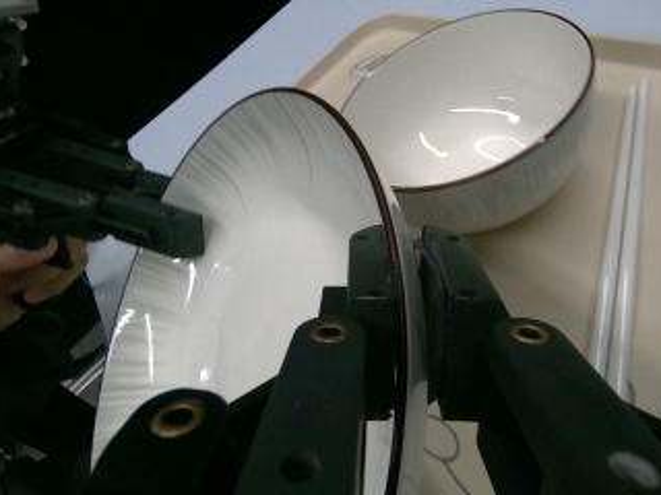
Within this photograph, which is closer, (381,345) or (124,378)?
(381,345)

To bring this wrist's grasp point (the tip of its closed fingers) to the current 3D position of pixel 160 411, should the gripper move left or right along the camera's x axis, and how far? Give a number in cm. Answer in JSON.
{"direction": "left", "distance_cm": 4.0}

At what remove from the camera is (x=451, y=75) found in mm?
236

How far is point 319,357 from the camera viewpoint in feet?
0.219

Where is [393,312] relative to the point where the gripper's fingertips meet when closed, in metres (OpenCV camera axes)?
(-0.006, 0.005, -0.033)

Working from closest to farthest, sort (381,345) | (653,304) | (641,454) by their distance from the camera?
(641,454)
(381,345)
(653,304)

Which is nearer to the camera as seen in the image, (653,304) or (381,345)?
(381,345)

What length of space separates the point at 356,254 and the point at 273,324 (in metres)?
0.103

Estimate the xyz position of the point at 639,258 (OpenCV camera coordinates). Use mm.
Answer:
(128, 5, 176)

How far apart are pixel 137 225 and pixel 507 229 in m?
0.174

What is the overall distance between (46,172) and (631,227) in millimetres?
263

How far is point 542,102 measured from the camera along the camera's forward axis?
0.704 feet

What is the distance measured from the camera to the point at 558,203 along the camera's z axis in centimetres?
20.9

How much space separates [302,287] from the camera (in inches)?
7.22

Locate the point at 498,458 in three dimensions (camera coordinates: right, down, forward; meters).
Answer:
(0.026, 0.033, 0.068)

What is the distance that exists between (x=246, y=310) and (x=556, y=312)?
133 mm

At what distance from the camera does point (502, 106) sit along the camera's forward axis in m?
0.232

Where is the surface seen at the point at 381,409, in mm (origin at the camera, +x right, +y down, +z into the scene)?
(9, 28, 77)

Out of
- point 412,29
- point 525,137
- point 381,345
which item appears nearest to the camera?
point 381,345

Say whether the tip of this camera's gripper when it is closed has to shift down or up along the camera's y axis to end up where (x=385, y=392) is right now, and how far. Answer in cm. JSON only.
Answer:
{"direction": "down", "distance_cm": 1.9}

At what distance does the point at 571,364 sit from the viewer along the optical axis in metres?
0.062

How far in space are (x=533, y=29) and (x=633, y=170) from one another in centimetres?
7.9

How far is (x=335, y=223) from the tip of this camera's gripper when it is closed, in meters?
0.067

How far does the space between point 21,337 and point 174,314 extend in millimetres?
109

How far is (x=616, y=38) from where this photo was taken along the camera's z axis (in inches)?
9.25

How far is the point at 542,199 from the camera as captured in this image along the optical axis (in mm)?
182
